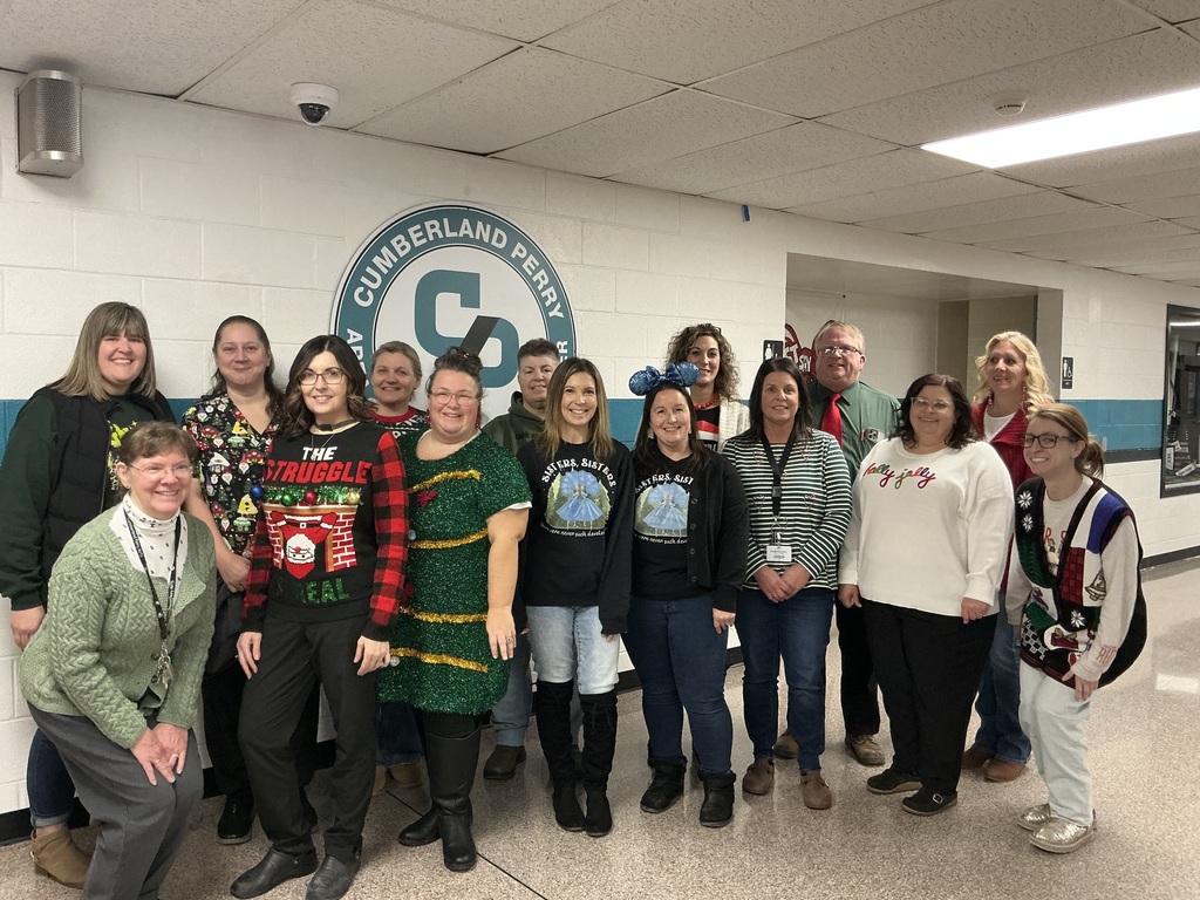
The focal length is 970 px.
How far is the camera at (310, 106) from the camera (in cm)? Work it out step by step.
Edge pixels: (289, 100), (338, 100)
True size ~ 16.1 cm
Size in pixels = 338 - 289 = 49 px
Depth = focal length * true size / size in pixels = 970 * 16.1 / 49 = 318.7 cm
